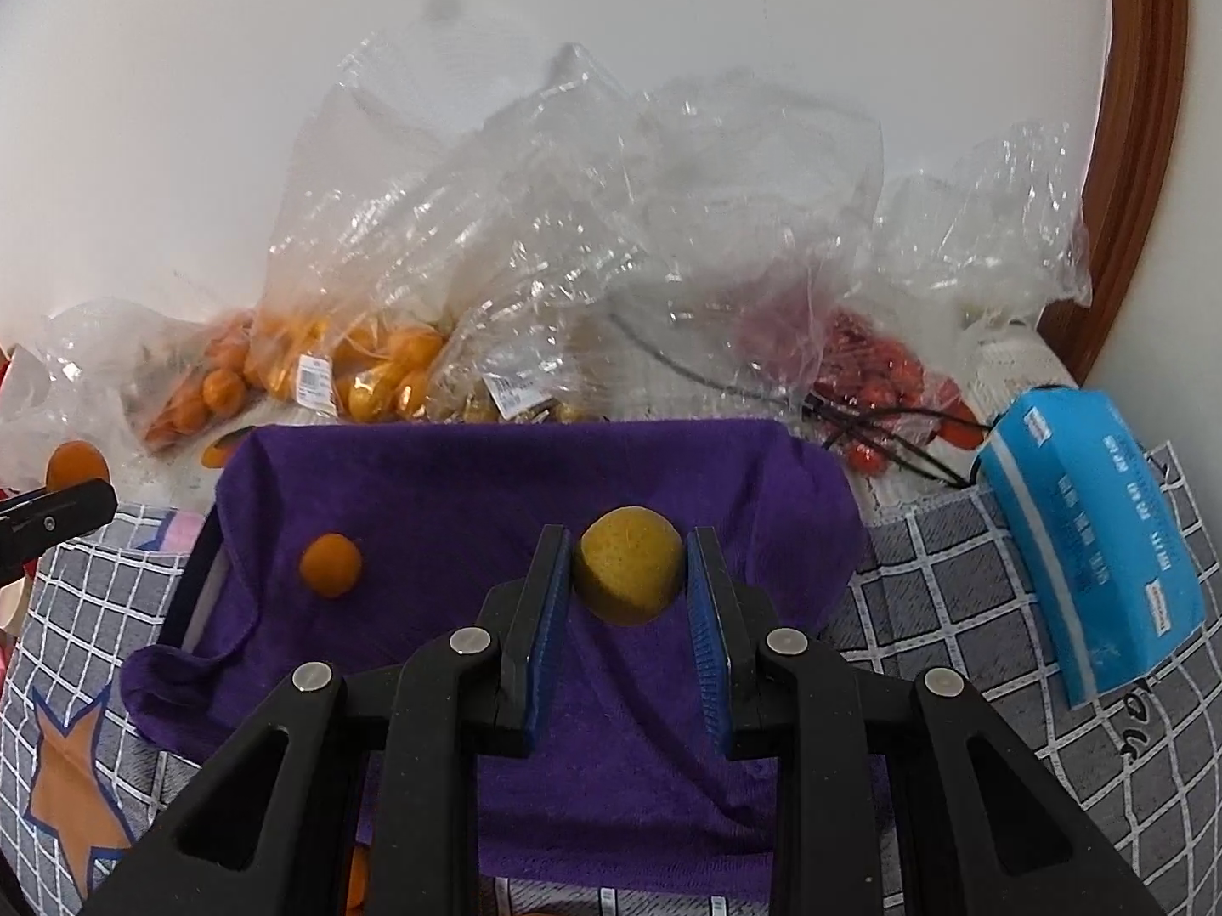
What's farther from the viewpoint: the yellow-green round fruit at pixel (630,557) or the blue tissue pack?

The blue tissue pack.

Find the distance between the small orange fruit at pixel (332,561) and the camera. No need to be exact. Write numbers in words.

Twenty-two centimetres.

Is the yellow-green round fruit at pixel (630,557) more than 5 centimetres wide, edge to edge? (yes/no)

No.

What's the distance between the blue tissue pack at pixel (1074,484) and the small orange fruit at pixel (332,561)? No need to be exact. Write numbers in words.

Thirty-five centimetres.

